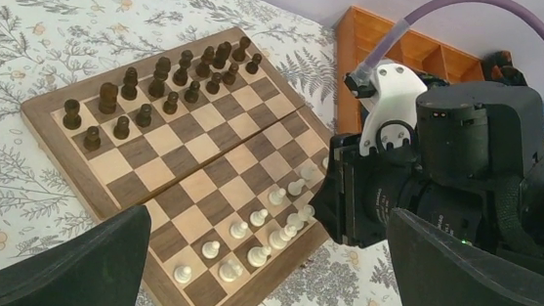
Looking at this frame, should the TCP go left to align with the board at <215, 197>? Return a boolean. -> True
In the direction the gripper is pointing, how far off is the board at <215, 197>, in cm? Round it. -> Approximately 17 centimeters.
